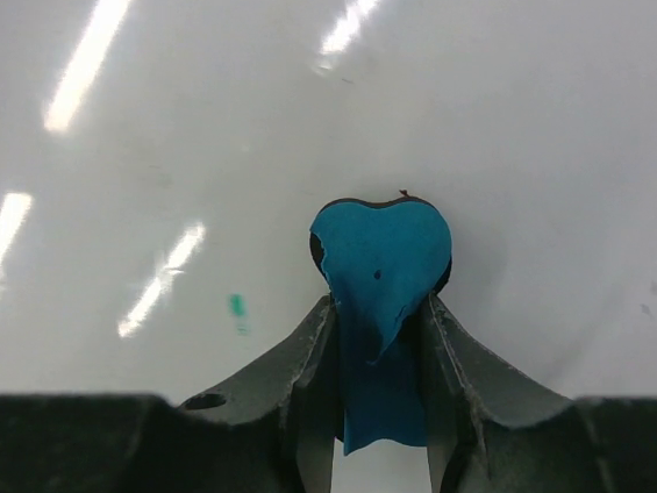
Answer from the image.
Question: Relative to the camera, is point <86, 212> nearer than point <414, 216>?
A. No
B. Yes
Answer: A

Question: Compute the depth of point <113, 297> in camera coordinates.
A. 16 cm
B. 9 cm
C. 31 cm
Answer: A

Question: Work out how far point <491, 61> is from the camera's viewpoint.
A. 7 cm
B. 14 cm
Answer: B

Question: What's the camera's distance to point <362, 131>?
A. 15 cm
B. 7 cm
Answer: A

